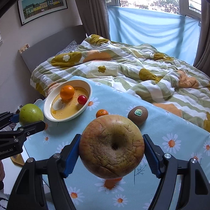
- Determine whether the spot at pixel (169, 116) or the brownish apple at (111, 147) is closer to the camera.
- the brownish apple at (111, 147)
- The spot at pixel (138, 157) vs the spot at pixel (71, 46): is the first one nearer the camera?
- yes
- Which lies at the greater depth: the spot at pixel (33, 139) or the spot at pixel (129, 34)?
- the spot at pixel (129, 34)
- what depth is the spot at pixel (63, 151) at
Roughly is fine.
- 3 inches
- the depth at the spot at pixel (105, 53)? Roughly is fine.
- 33 inches
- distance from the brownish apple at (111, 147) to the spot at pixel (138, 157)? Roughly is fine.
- 1 inch
